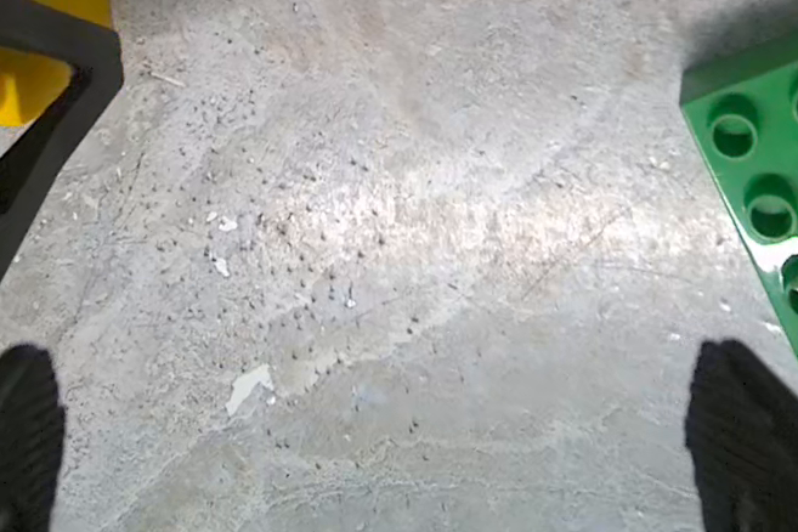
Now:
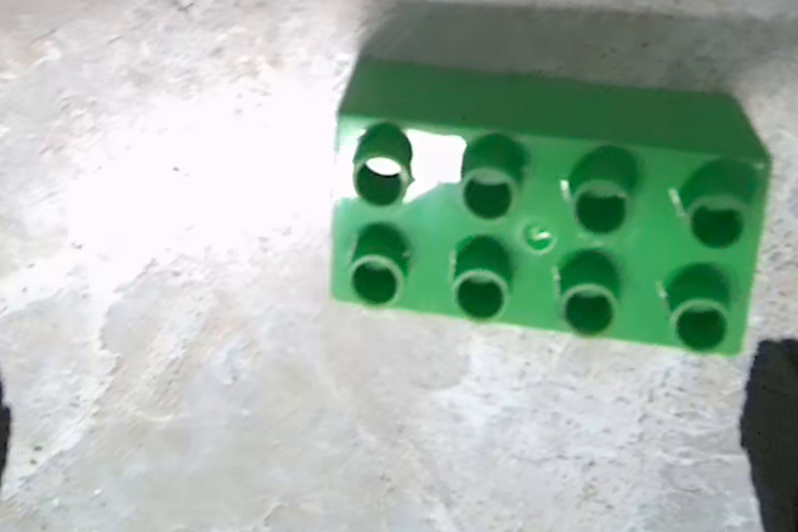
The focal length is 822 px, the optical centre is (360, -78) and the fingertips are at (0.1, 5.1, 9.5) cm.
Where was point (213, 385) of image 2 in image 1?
[575, 289]
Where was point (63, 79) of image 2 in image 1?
[492, 14]
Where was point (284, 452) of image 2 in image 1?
[631, 359]
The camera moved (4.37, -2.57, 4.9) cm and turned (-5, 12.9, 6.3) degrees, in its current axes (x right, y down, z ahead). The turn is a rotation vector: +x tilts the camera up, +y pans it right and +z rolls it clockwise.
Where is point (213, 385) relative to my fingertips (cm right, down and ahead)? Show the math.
Match in image 1: (575, 289)
Lens distortion: small
Corrected for the turn = (575, 289) rotated by (5, -12.9, -6.3) degrees = (414, 181)
Parallax in y = 181 - 385 = -204 px
Pixels from centre = 181 - (-78) = 259 px
Depth = (focal length * move down - pixels from centre * move ahead) / parallax = (822 * (-2.57) - 259 * 4.9) / (-204) = (-2112.54 - 1269.1) / (-204) = -3381.64 / (-204) = 16.6 cm
Right of the camera: about -3.0 cm
Down from the camera: about 8.8 cm
From the fingertips = (right, down, depth) - fingertips = (-3.0, 8.8, 16.6) - (0.1, 5.1, 9.5) = (-3.1, 3.7, 7.1) cm
Between the fingers? no
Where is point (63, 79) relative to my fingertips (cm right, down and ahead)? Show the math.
Match in image 1: (492, 14)
Lens distortion: small
Corrected for the turn = (492, 14) rotated by (5, -12.9, -6.3) degrees = (311, -64)
Parallax in x = 311 - 63 = 248 px
Pixels from centre = 311 - 360 = -49 px
Depth = (focal length * move right - pixels from centre * move ahead) / parallax = (822 * 4.37 - (-49) * 4.9) / 248 = (3592.14 - (-240.1)) / 248 = 3832.24 / 248 = 15.5 cm
Right of the camera = (x - centre x) * depth / focal length = (63 - 360) * 15.5 / 822 = -5.6 cm
Down from the camera = (y - centre y) * depth / focal length = (79 - (-78)) * 15.5 / 822 = 3.0 cm
From the fingertips = (right, down, depth) - fingertips = (-5.6, 3.0, 15.5) - (0.1, 5.1, 9.5) = (-5.7, -2.1, 6.0) cm
Between the fingers? no
